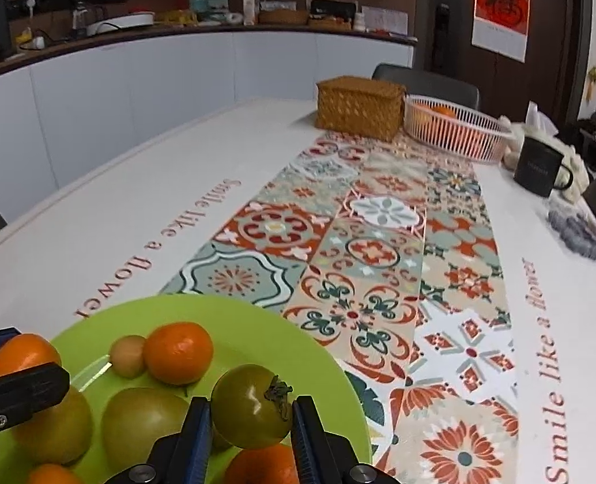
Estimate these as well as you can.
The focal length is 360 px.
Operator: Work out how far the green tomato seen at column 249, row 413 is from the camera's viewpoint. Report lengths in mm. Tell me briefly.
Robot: About 100 mm.
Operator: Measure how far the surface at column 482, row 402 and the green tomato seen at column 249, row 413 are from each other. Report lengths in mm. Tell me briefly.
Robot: It comes to 186 mm.
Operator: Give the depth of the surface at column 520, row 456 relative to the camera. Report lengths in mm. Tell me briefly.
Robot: I'd say 168 mm.
